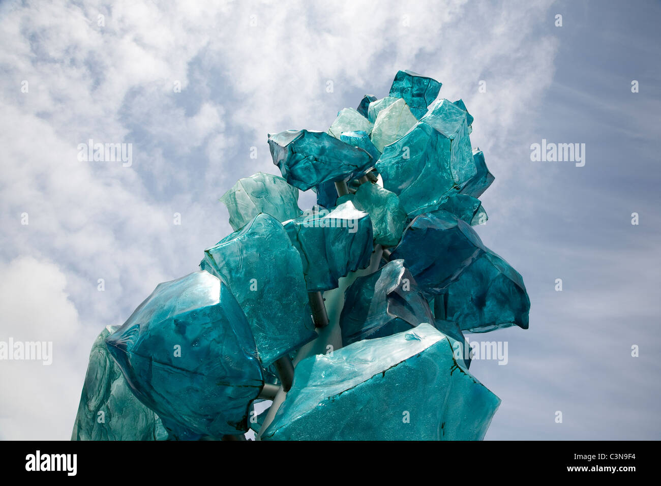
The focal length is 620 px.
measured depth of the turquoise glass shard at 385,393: 9 feet
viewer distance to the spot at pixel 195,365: 9 feet
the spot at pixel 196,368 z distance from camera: 9 feet
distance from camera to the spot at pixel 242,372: 9 feet
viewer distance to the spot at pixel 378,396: 9 feet
